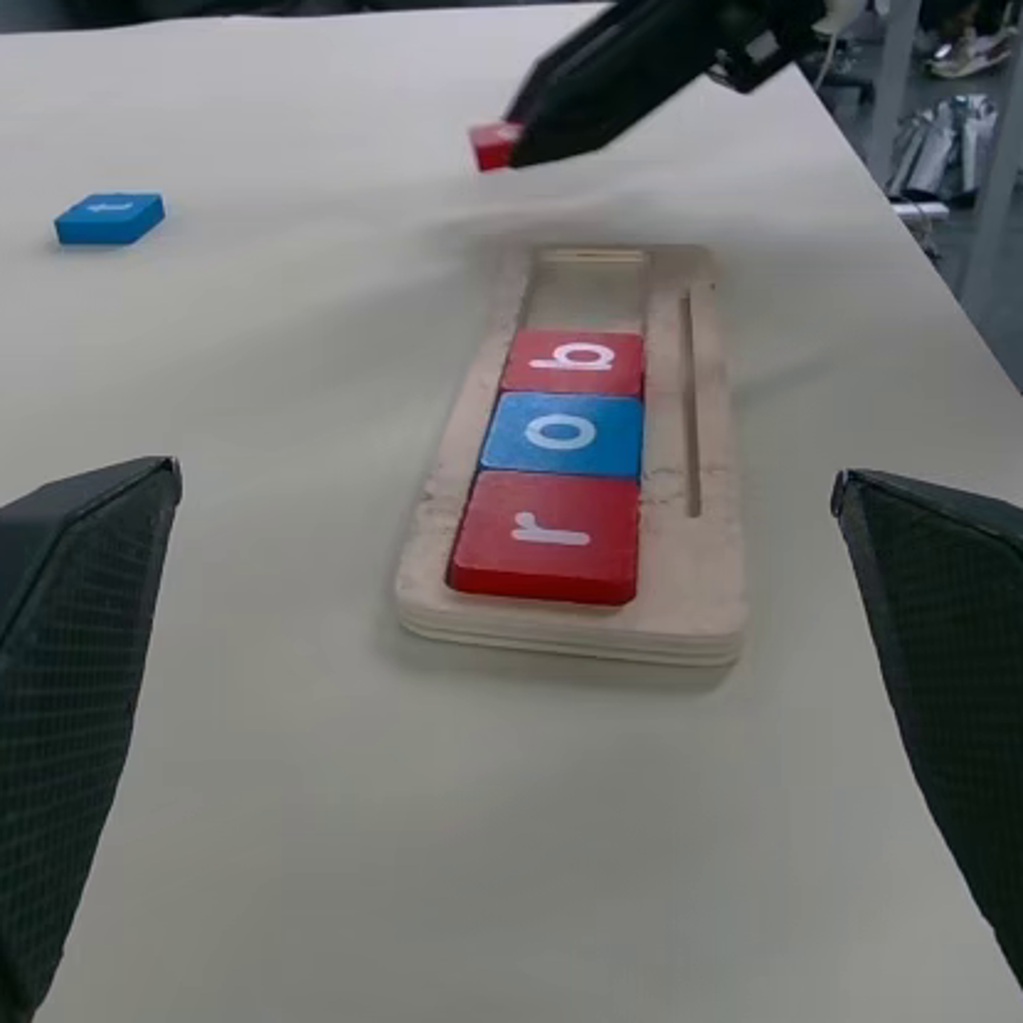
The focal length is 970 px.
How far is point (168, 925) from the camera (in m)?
0.105
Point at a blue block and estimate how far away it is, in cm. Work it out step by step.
Position in the image: (546, 432)
Edges: (491, 429), (641, 438)
Span in pixels = √((641 − 491)² + (438 − 429)²) = 150 px
Actual span ≈ 3.0 cm
Distance from the camera = focal length × actual span ÷ span in pixels = 970 × 3.0 ÷ 150 = 19.4 cm
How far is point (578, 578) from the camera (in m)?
0.156
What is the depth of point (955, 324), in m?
0.241
